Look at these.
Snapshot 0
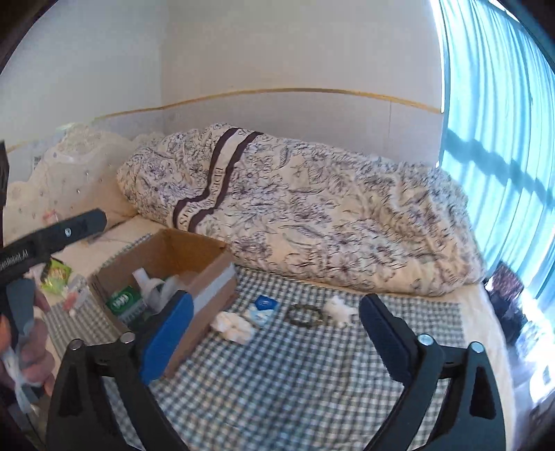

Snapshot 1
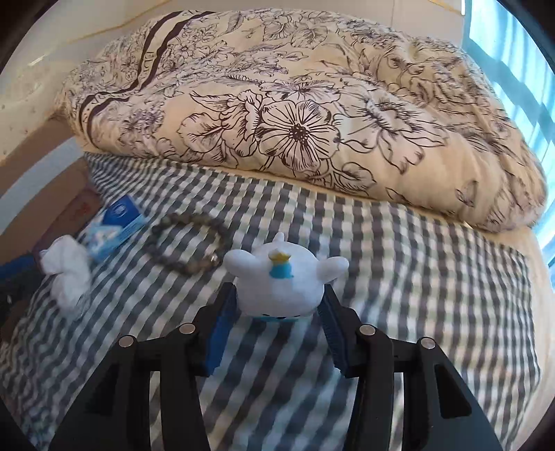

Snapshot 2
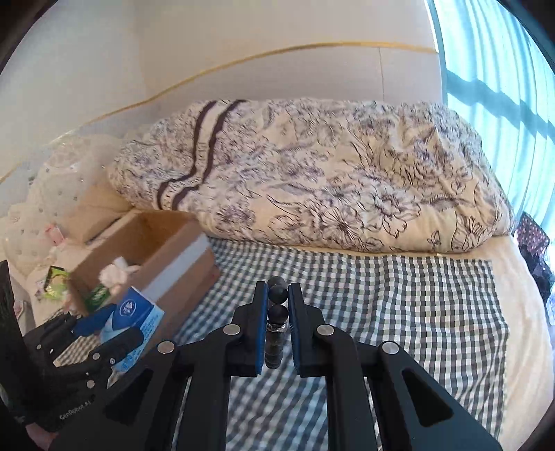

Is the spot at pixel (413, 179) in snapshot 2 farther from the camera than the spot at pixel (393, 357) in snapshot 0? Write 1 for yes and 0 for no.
1
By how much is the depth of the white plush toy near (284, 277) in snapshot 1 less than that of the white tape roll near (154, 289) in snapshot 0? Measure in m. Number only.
0.33
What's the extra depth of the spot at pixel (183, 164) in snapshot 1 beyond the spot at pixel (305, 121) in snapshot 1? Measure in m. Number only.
0.05
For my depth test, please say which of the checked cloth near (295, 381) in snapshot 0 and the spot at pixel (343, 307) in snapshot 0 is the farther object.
spot at pixel (343, 307) in snapshot 0
